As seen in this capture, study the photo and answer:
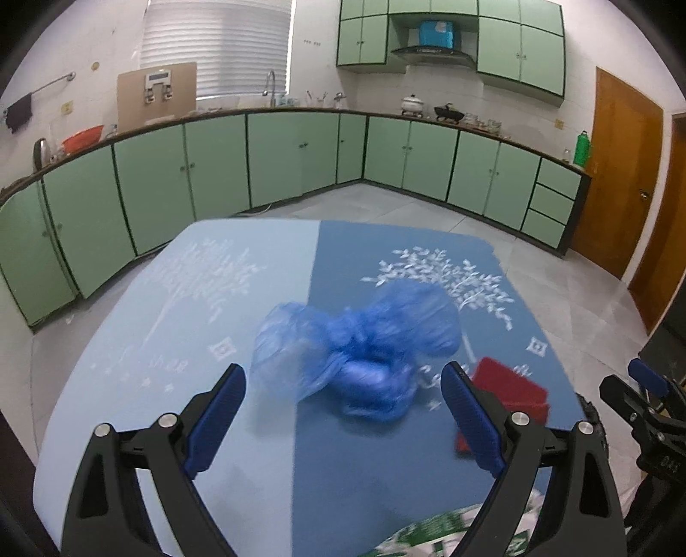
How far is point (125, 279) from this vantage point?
1091 mm

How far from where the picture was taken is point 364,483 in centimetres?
14.4

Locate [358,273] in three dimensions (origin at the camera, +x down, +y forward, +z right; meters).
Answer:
(-0.024, 0.343, 0.019)

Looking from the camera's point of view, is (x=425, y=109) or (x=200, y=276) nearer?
(x=200, y=276)

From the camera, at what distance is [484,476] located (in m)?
0.141

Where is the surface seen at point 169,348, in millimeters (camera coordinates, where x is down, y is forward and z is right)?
(58, 220, -178)

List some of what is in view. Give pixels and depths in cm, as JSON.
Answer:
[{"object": "crumpled blue plastic bag", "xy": [360, 347], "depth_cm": 19.1}]

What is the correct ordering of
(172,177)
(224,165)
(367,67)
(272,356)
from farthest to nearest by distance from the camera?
1. (367,67)
2. (224,165)
3. (172,177)
4. (272,356)

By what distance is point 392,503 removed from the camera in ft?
0.431

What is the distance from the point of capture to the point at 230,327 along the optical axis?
0.252 m

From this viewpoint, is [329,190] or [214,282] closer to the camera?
[214,282]

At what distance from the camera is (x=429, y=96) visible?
2086mm

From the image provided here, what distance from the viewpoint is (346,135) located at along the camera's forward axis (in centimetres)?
209.1

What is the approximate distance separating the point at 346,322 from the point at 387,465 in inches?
4.46

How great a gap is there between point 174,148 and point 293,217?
3.105 feet

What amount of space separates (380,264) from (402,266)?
0.100 ft

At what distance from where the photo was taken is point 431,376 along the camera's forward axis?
220 millimetres

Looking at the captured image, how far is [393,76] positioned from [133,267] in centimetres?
306.9
